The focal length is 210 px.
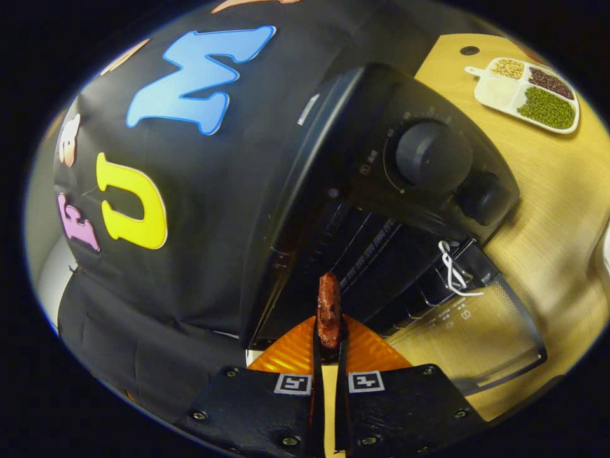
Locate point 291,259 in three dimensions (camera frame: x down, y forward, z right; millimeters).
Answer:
(21, 119, -8)

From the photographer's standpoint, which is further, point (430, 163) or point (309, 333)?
point (309, 333)

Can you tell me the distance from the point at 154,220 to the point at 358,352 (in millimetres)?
548

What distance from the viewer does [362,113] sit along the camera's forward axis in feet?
0.215

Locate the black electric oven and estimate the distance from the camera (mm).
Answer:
(361, 146), 77 mm

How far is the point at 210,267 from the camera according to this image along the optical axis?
536 mm

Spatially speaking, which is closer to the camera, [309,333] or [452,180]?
[452,180]

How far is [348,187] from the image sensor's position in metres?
0.090

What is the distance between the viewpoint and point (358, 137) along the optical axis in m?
0.074

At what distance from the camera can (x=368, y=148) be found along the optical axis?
3.05 inches

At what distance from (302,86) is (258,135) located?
139 mm

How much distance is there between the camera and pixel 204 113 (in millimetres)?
304

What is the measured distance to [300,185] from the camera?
9.0 cm

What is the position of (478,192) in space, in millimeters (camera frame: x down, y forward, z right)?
(-27, 88, 105)

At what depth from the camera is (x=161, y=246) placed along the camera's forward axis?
475 millimetres

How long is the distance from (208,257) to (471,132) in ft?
1.941

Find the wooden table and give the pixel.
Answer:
[552,184]

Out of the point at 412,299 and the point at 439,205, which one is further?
the point at 412,299

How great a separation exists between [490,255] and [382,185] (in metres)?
0.158
